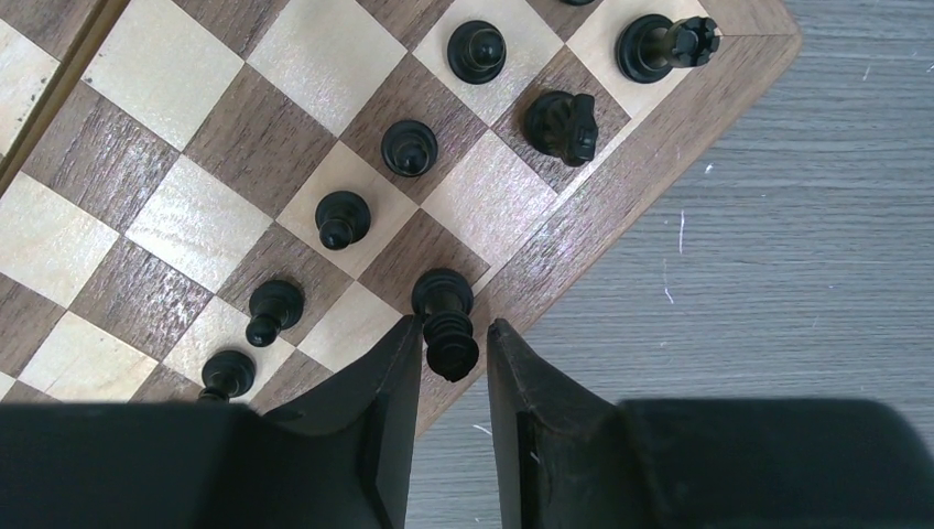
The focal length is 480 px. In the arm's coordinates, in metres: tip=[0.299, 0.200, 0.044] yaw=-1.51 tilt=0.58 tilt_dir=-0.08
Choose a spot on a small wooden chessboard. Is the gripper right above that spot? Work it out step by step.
Small wooden chessboard: pixel (238, 98)
Spot straight below the gripper: (451, 328)
Gap right in the image ≈ -0.056 m
Gap up in the image ≈ 0.069 m
Image right, in the arm's axes = (cos(yaw), sin(yaw)) = (cos(-1.51), sin(-1.51)) = (0.061, -0.998)
Image up, in the arm's axes = (-sin(yaw), cos(yaw)) = (0.998, 0.061)
Move = gap right × image right + gap up × image up = -0.056 × (0.061, -0.998) + 0.069 × (0.998, 0.061) = (0.065, 0.060) m
Goal = tip + move = (0.299, 0.200) + (0.065, 0.060) = (0.364, 0.260) m
Distance to move = √(0.065² + 0.060²) = 0.088 m
Lined up (within 0.02 m)? 0.088 ≥ 0.02, so no
